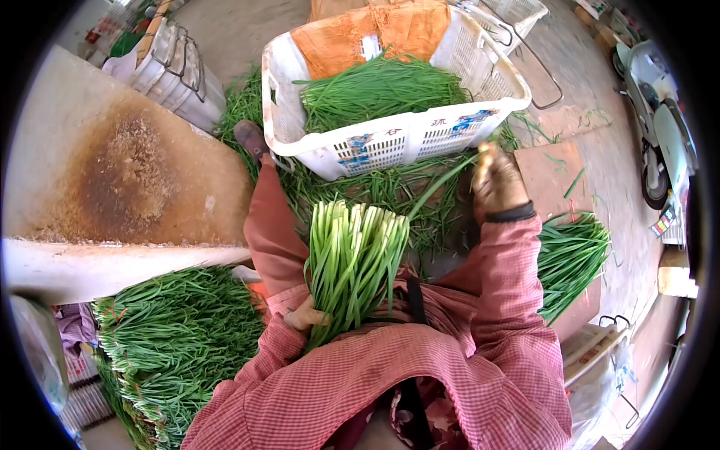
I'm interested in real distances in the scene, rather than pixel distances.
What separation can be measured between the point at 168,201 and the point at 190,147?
213mm

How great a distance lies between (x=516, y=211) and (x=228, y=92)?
4.397 feet

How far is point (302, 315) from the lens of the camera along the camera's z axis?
33.6cm

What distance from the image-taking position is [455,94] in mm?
666

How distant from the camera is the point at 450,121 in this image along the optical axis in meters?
0.476

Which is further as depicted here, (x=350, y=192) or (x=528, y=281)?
(x=350, y=192)

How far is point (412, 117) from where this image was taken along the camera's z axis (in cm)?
43.9

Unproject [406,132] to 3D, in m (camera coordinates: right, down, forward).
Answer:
(0.125, -0.227, 0.506)

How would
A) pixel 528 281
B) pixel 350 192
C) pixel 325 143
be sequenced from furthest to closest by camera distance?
pixel 350 192, pixel 325 143, pixel 528 281

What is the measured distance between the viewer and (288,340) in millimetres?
331

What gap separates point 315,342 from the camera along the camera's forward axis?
0.316 meters

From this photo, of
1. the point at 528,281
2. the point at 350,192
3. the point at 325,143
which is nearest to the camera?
the point at 528,281

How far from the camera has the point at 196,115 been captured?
69.9 centimetres

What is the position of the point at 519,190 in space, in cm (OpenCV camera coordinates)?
(21.4, -4.7, 23.7)

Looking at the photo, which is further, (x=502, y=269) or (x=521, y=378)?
(x=502, y=269)

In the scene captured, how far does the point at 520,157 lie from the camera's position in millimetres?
465

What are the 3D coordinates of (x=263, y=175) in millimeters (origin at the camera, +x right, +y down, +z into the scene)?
(-287, -168, 686)

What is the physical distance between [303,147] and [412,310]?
0.383 meters

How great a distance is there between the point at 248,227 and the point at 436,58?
925mm

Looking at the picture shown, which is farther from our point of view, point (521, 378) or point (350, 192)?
point (350, 192)

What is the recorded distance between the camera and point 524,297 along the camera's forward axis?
0.801ft

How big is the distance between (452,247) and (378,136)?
1.614ft

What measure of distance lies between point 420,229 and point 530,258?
1.807ft
